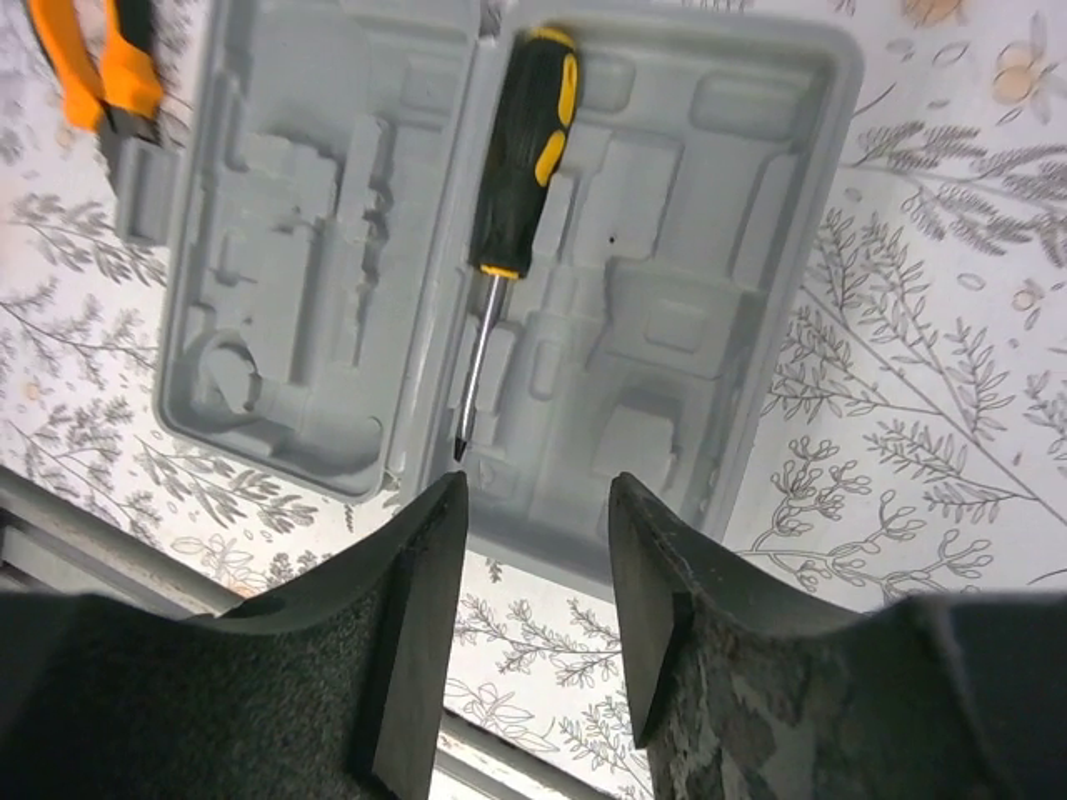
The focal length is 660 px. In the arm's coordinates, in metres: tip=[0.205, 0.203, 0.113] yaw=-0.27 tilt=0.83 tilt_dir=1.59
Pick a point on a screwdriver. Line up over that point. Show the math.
Screwdriver: pixel (539, 95)
Spot straight below the gripper: (616, 439)
Offset right in the picture ≈ -0.023 m
Offset up in the picture ≈ 0.118 m
Picture right, in the arm's axes = (cos(yaw), sin(yaw)) = (cos(-0.27), sin(-0.27)) = (0.964, -0.267)
Picture up, in the arm's axes = (-sin(yaw), cos(yaw)) = (0.267, 0.964)
Move = offset right · picture right + offset up · picture up = -0.023 · (0.964, -0.267) + 0.118 · (0.267, 0.964) = (0.009, 0.120) m
Target = tip + move = (0.205, 0.203) + (0.009, 0.120) = (0.214, 0.323) m
Length of the move = √(0.009² + 0.120²) = 0.120 m
Already lined up (within 0.02 m)? 0.120 ≥ 0.02, so no
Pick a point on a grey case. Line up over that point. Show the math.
Grey case: pixel (312, 212)
Spot straight below the gripper: (616, 439)
Offset right in the picture ≈ -0.124 m
Offset up in the picture ≈ 0.089 m
Picture right, in the arm's axes = (cos(yaw), sin(yaw)) = (cos(-0.27), sin(-0.27)) = (0.964, -0.267)
Picture up, in the arm's axes = (-sin(yaw), cos(yaw)) = (0.267, 0.964)
Move = offset right · picture right + offset up · picture up = -0.124 · (0.964, -0.267) + 0.089 · (0.267, 0.964) = (-0.096, 0.119) m
Target = tip + move = (0.205, 0.203) + (-0.096, 0.119) = (0.109, 0.322) m
Length of the move = √((-0.096)² + 0.119²) = 0.153 m
Already lined up (within 0.02 m)? 0.153 ≥ 0.02, so no
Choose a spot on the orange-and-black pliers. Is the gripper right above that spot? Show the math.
Orange-and-black pliers: pixel (112, 100)
Spot straight below the gripper: (616, 439)
Offset right in the picture ≈ -0.225 m
Offset up in the picture ≈ 0.145 m
Picture right, in the arm's axes = (cos(yaw), sin(yaw)) = (cos(-0.27), sin(-0.27)) = (0.964, -0.267)
Picture up, in the arm's axes = (-sin(yaw), cos(yaw)) = (0.267, 0.964)
Move = offset right · picture right + offset up · picture up = -0.225 · (0.964, -0.267) + 0.145 · (0.267, 0.964) = (-0.178, 0.200) m
Target = tip + move = (0.205, 0.203) + (-0.178, 0.200) = (0.027, 0.403) m
Length of the move = √((-0.178)² + 0.200²) = 0.268 m
Lined up (within 0.02 m)? 0.268 ≥ 0.02, so no
